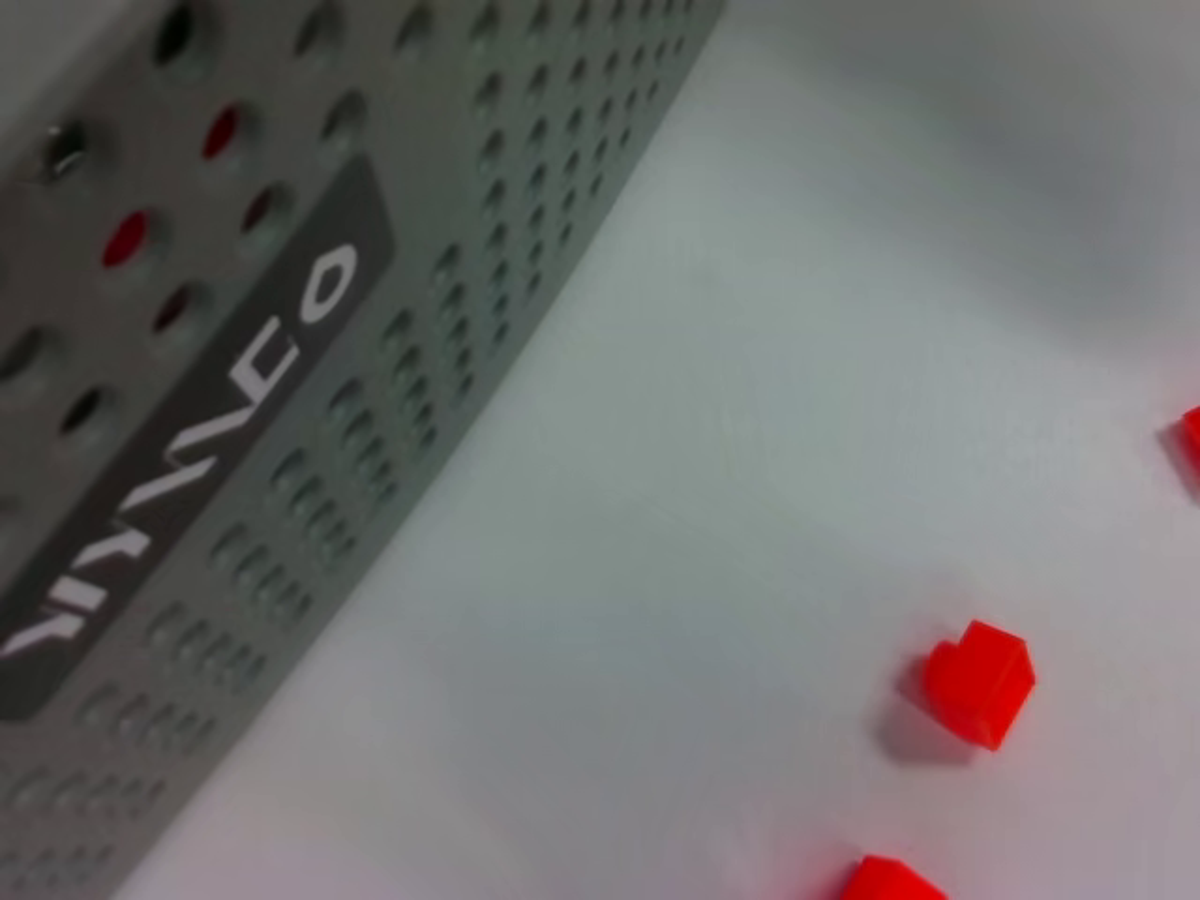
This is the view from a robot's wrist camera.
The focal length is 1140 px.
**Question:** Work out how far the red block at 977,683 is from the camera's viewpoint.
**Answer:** 19.0 centimeters

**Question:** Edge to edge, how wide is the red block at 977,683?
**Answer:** 1.7 centimeters

